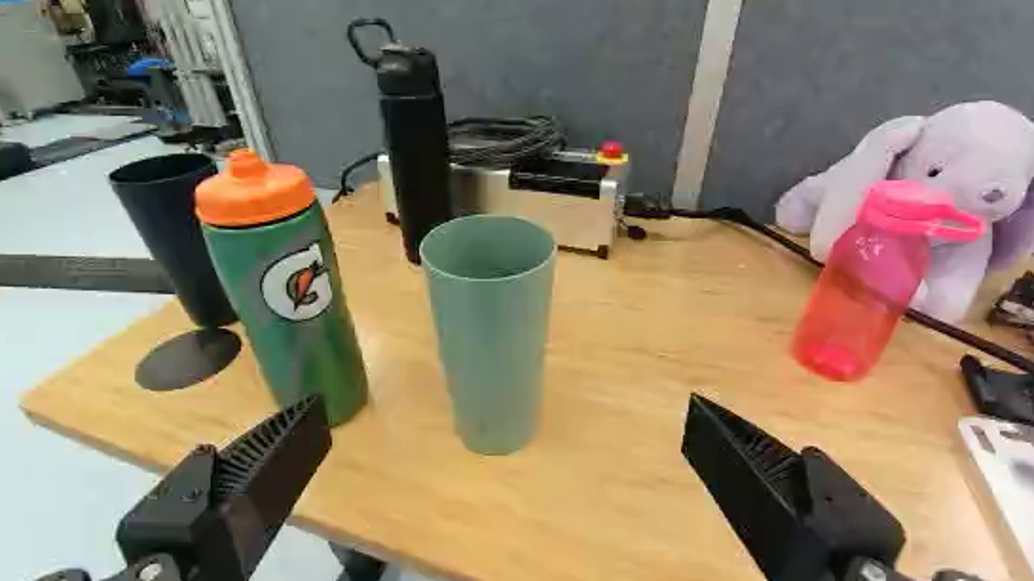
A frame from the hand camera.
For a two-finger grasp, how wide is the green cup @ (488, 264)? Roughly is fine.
about 7 cm
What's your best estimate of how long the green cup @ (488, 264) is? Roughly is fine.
about 17 cm
